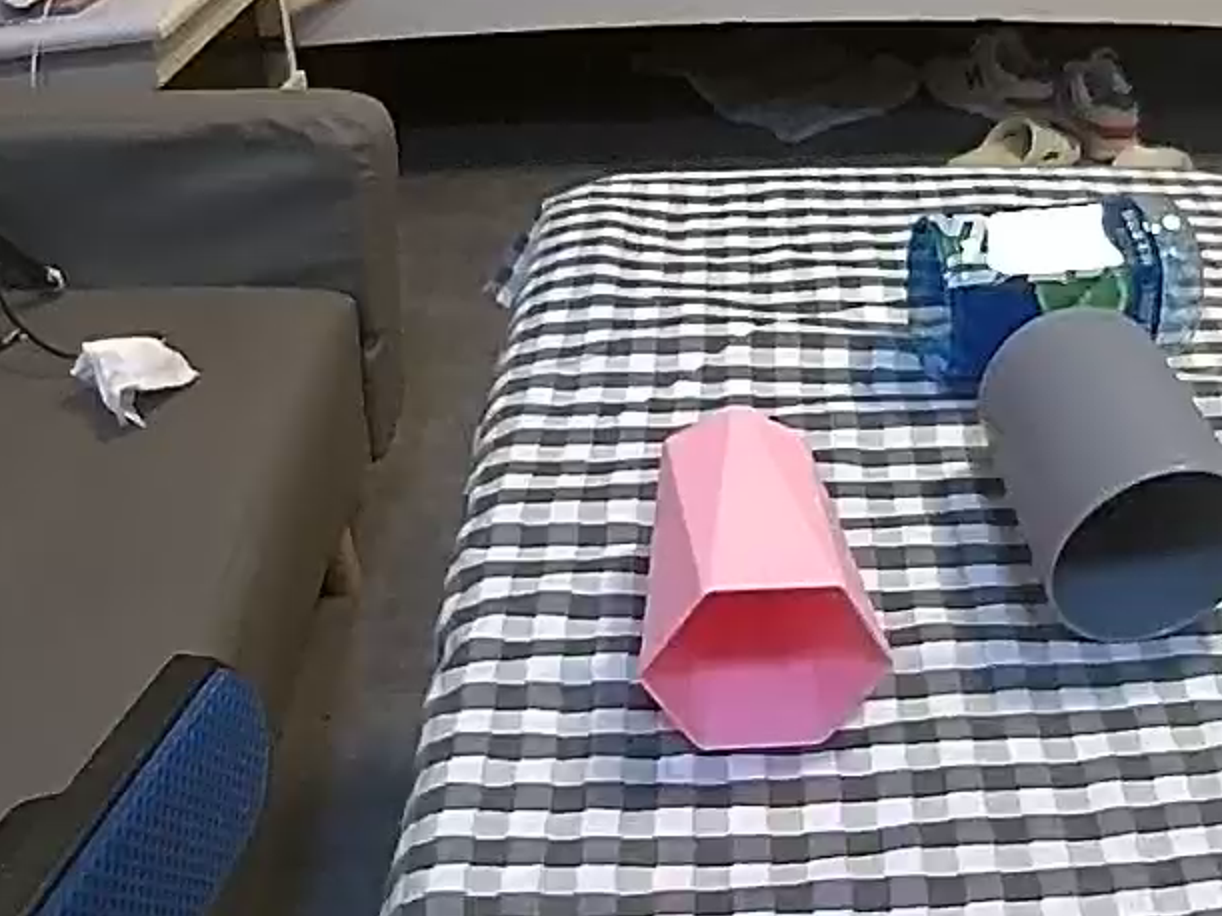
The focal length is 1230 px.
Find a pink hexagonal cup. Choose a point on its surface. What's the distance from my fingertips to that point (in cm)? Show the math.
Where the fingertips would meet: at (764, 643), depth ≈ 13.1 cm
Pink hexagonal cup: at (763, 627), depth ≈ 32.1 cm
Forward = object depth - fingertip depth = 32.1 - 13.1 = 19.0 cm
Right of the fingertips ≈ -0.1 cm
Down from the fingertips ≈ 4.6 cm
Total distance = √(forward² + right² + down²) = √(19.0² + (-0.1)² + 4.6²) = 19.5 cm
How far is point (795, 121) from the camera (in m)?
1.972
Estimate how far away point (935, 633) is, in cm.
37.7
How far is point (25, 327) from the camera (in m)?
0.902
